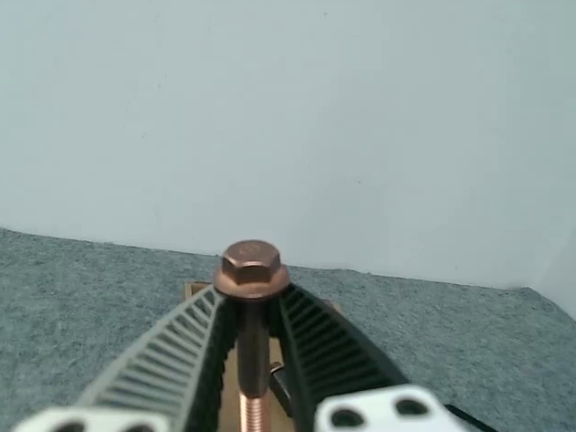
Which is nearer in depth, the bolt at (252, 268) or point (316, 78)? Answer: The bolt at (252, 268).
Looking at this photo, what's the depth of point (300, 338) (inches)? Answer: Approximately 3.8 inches.
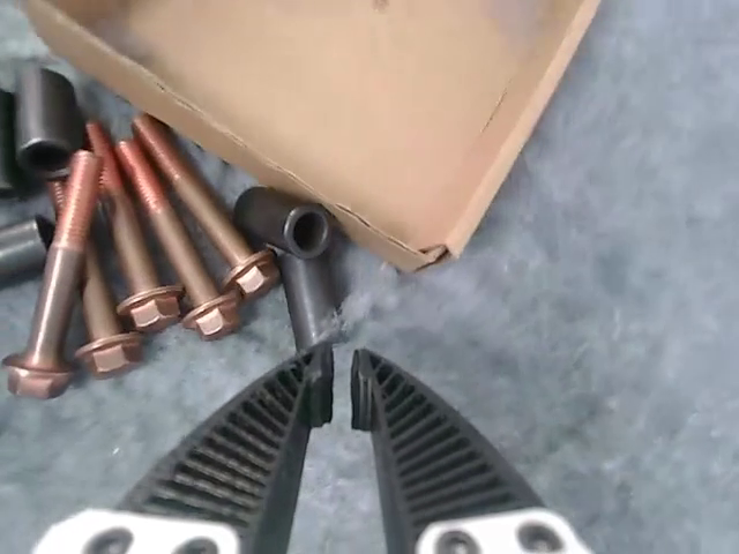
Which is nearer in depth, the cardboard box at (508, 151) or point (647, 524)? Answer: The cardboard box at (508, 151).
Looking at this photo, what's the depth of point (249, 277) (inches)? Answer: Approximately 6.7 inches.
